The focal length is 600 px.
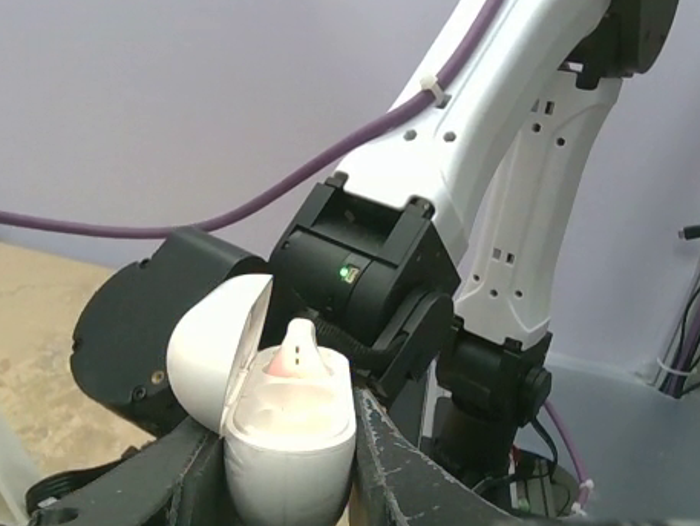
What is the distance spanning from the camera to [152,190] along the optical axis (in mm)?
829

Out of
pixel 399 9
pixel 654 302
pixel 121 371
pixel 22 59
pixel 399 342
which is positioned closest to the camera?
pixel 121 371

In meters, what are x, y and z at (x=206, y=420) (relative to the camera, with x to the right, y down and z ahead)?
(-0.025, 0.028, 0.103)

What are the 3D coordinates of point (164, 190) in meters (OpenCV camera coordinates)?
(-0.257, -0.099, 0.825)

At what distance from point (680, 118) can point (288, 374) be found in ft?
2.303

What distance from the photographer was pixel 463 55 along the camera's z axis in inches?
11.65

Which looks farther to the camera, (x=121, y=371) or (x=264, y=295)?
(x=121, y=371)

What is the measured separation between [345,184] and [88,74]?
0.661 m

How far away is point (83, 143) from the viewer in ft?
2.719

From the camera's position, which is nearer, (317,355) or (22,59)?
(317,355)

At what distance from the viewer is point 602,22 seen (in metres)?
0.352

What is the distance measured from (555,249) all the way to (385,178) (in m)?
0.220

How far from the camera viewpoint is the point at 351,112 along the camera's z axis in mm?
746

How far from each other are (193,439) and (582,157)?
1.245 feet

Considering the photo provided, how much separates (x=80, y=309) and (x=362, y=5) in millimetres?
485

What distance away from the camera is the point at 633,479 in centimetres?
56.1

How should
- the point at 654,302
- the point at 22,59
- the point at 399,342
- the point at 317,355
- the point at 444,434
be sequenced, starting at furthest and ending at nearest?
the point at 22,59 → the point at 654,302 → the point at 444,434 → the point at 399,342 → the point at 317,355

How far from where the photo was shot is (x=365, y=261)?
255mm

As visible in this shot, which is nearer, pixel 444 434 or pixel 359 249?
pixel 359 249

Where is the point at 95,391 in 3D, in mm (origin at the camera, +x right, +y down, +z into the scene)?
(-77, 39, 176)

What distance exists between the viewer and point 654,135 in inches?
27.23

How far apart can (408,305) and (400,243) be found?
0.027m

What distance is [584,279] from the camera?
0.755m
